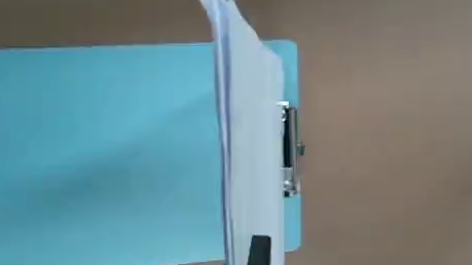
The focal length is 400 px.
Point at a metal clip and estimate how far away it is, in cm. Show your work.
Position in the image: (294, 147)
Opposite edges: (290, 105), (294, 194)
Span in the image = sqrt((294 - 290)**2 + (194 - 105)**2) = 89 px
Real span ~ 9.2 cm
Depth = focal length * real span / span in the image = 400 * 9.2 / 89 = 41.3 cm
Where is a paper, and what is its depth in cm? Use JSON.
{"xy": [248, 69], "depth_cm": 14.6}
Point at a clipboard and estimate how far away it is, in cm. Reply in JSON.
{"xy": [91, 147], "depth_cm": 37.2}
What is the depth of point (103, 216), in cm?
38.5
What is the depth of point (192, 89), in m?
0.379
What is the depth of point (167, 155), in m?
0.385
